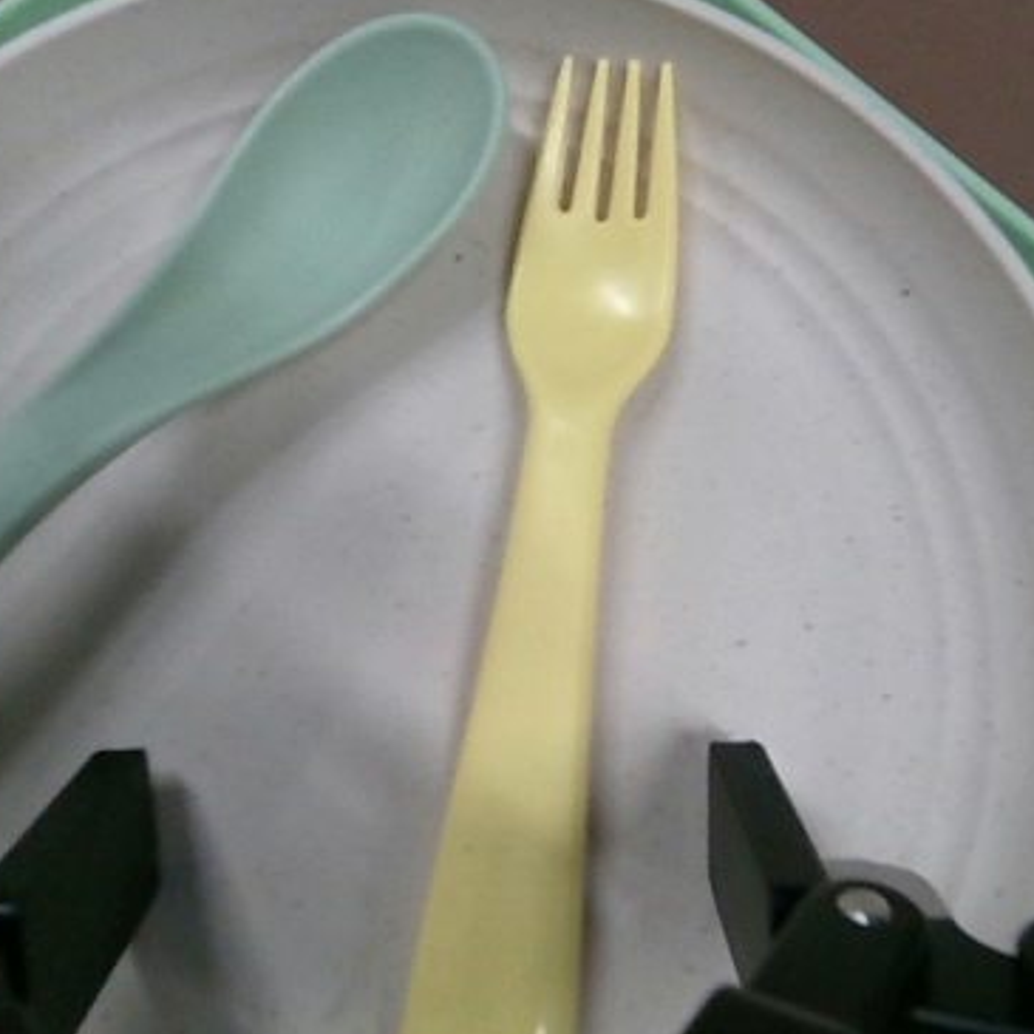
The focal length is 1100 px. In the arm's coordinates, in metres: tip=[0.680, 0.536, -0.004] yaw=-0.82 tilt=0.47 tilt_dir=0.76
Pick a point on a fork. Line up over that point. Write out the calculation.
Fork: pixel (497, 964)
Where the gripper would land: (436, 803)
Offset right in the picture ≈ 0.008 m
Offset up in the picture ≈ -0.020 m
Picture right, in the arm's axes = (cos(yaw), sin(yaw)) = (cos(-0.82), sin(-0.82)) = (0.682, -0.731)
Picture up, in the arm's axes = (-sin(yaw), cos(yaw)) = (0.731, 0.682)
Move = offset right × picture right + offset up × picture up = 0.008 × (0.682, -0.731) + (-0.020) × (0.731, 0.682) = (-0.009, -0.019) m
Goal = tip + move = (0.680, 0.536) + (-0.009, -0.019) = (0.671, 0.517) m
Distance to move = √((-0.009)² + (-0.019)²) = 0.021 m
Lined up already (within 0.02 m)? 0.021 ≥ 0.02, so no
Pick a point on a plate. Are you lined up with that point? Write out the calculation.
Plate: pixel (876, 576)
Where the gripper would land: (436, 803)
Offset right in the picture ≈ 0.065 m
Offset up in the picture ≈ 0.030 m
Picture right, in the arm's axes = (cos(yaw), sin(yaw)) = (cos(-0.82), sin(-0.82)) = (0.682, -0.731)
Picture up, in the arm's axes = (-sin(yaw), cos(yaw)) = (0.731, 0.682)
Move = offset right × picture right + offset up × picture up = 0.065 × (0.682, -0.731) + 0.030 × (0.731, 0.682) = (0.066, -0.027) m
Goal = tip + move = (0.680, 0.536) + (0.066, -0.027) = (0.746, 0.509) m
Distance to move = √(0.066² + (-0.027)²) = 0.071 m
Lined up (within 0.02 m)? 0.071 ≥ 0.02, so no
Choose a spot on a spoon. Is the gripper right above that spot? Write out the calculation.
Spoon: pixel (372, 145)
Where the gripper would land: (436, 803)
Offset right in the picture ≈ -0.008 m
Offset up in the picture ≈ 0.094 m
Picture right, in the arm's axes = (cos(yaw), sin(yaw)) = (cos(-0.82), sin(-0.82)) = (0.682, -0.731)
Picture up, in the arm's axes = (-sin(yaw), cos(yaw)) = (0.731, 0.682)
Move = offset right × picture right + offset up × picture up = -0.008 × (0.682, -0.731) + 0.094 × (0.731, 0.682) = (0.063, 0.070) m
Goal = tip + move = (0.680, 0.536) + (0.063, 0.070) = (0.743, 0.606) m
Distance to move = √(0.063² + 0.070²) = 0.094 m
Lined up (within 0.02 m)? 0.094 ≥ 0.02, so no
